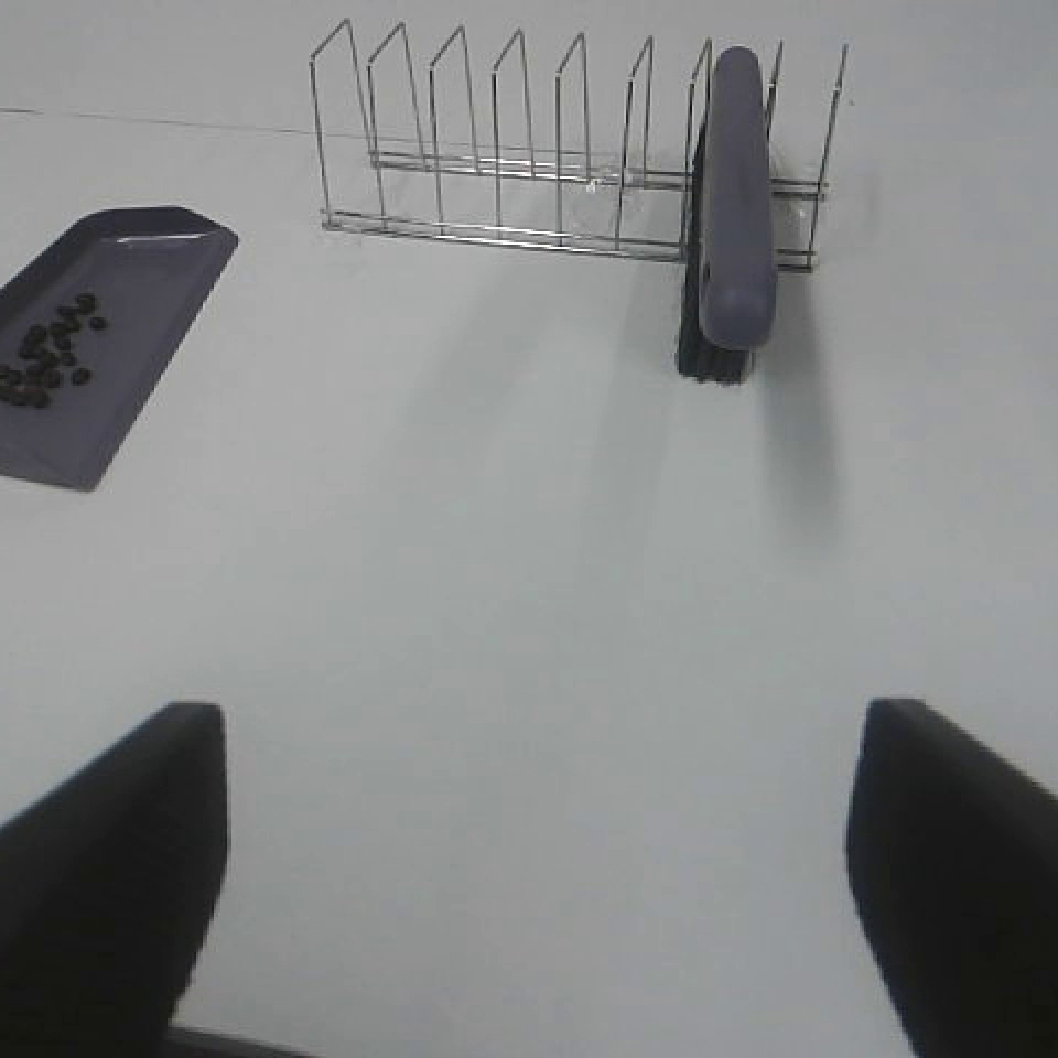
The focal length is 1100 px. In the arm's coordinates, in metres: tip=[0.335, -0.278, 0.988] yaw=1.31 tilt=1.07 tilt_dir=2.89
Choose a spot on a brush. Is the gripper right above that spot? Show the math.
Brush: pixel (735, 210)
Where the gripper would land: below the image
Offset right in the image ≈ 0.083 m
Offset up in the image ≈ 0.314 m
Image right, in the arm's axes = (cos(yaw), sin(yaw)) = (cos(1.31), sin(1.31)) = (0.258, 0.966)
Image up, in the arm's axes = (-sin(yaw), cos(yaw)) = (-0.966, 0.258)
Move = offset right · image right + offset up · image up = 0.083 · (0.258, 0.966) + 0.314 · (-0.966, 0.258) = (-0.282, 0.161) m
New position = tip + move = (0.335, -0.278) + (-0.282, 0.161) = (0.053, -0.117) m
Length of the move = √((-0.282)² + 0.161²) = 0.325 m
Lined up (within 0.02 m)? 0.325 ≥ 0.02, so no
